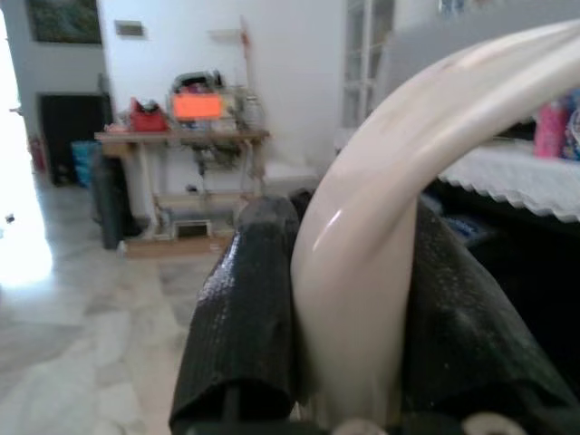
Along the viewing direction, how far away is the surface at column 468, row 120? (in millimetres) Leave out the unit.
86

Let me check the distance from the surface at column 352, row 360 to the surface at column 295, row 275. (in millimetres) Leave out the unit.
18

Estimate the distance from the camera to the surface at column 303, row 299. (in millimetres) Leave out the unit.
66

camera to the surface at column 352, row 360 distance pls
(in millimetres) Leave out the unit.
67

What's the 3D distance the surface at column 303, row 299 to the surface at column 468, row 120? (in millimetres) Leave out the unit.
58

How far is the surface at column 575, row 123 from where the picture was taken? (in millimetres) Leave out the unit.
871

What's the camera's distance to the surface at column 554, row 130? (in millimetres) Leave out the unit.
903

